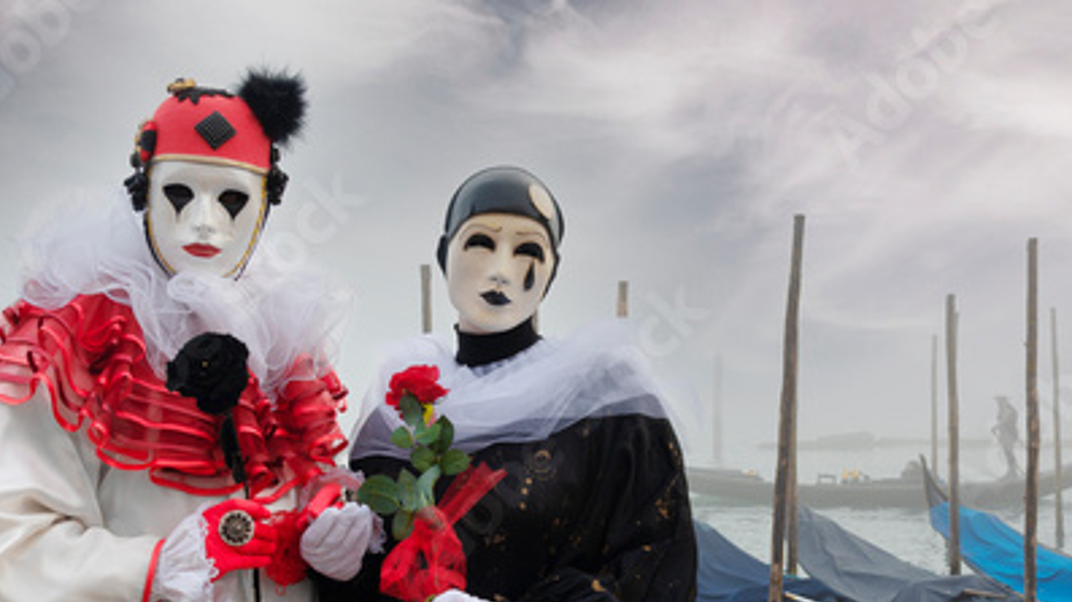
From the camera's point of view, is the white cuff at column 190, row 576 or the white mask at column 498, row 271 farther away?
white mask

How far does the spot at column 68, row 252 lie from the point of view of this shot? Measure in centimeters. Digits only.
223.6

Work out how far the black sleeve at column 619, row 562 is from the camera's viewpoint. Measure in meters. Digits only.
2.383

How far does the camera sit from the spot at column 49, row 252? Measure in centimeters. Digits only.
223.7

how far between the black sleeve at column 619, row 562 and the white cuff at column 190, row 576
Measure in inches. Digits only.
28.8

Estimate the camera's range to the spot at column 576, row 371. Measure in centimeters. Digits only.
244.4

